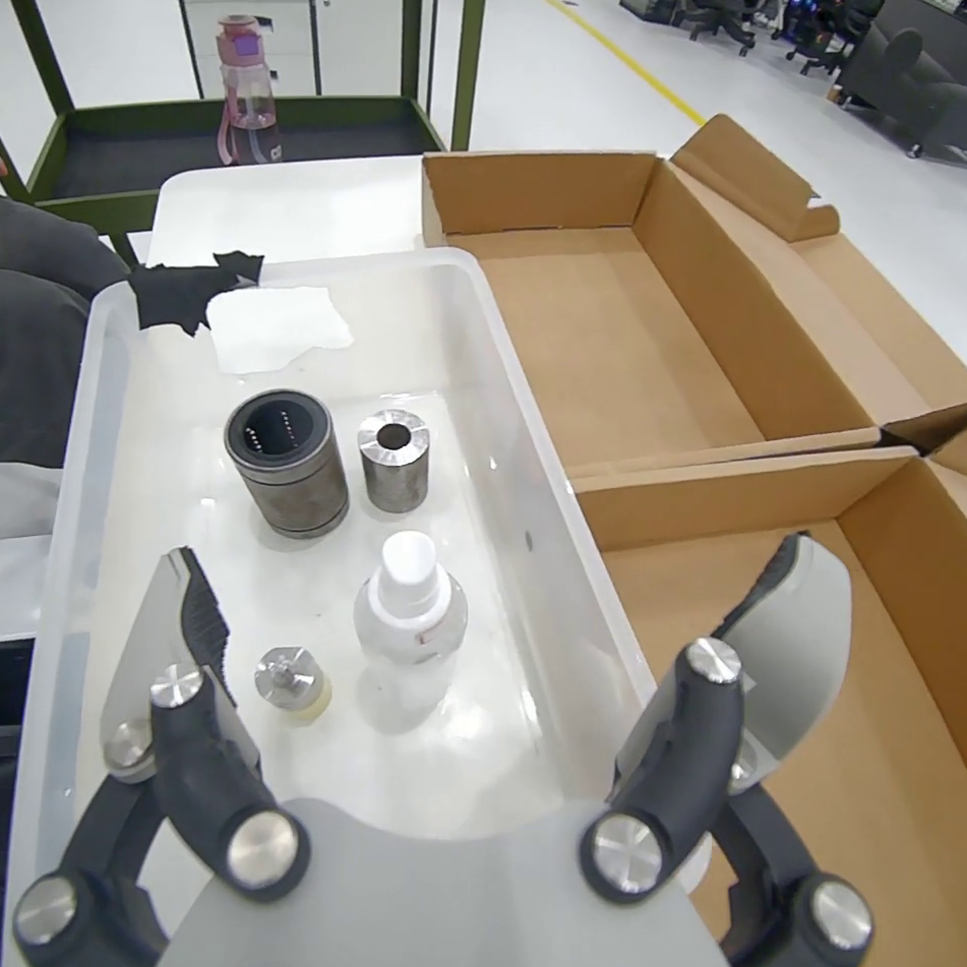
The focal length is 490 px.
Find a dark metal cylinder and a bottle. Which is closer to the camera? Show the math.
Dark metal cylinder: at (309, 471), depth ≈ 23.6 cm
Bottle: at (246, 139), depth ≈ 78.3 cm
Depths: 23.6 < 78.3
Answer: dark metal cylinder
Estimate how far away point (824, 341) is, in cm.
31.0
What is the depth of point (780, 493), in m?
0.270
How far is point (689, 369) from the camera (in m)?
0.374
